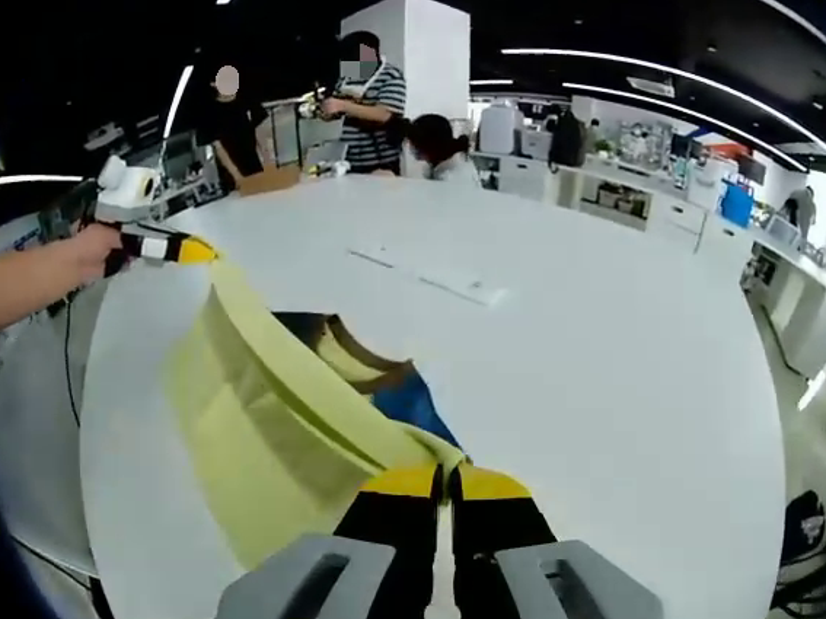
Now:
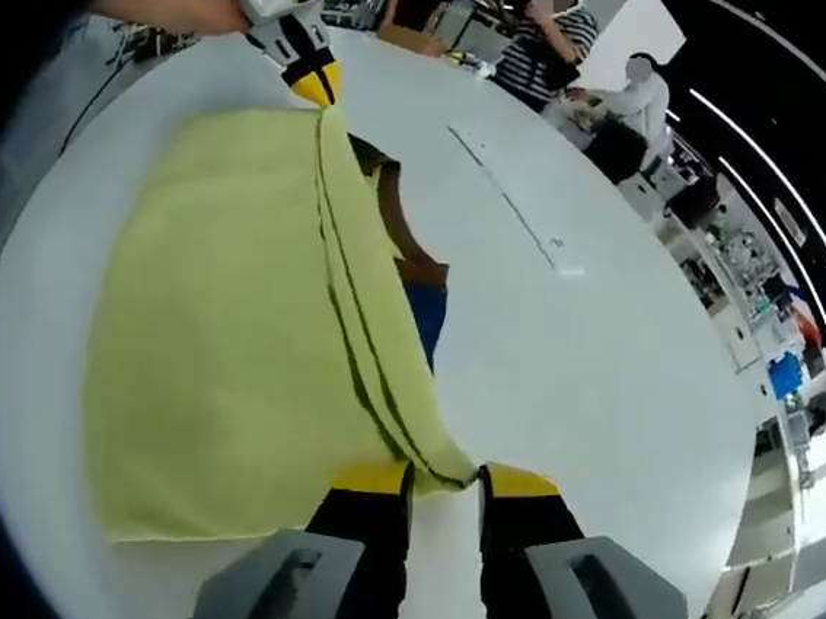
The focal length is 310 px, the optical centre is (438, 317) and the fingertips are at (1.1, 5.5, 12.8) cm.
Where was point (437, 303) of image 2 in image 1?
[420, 391]
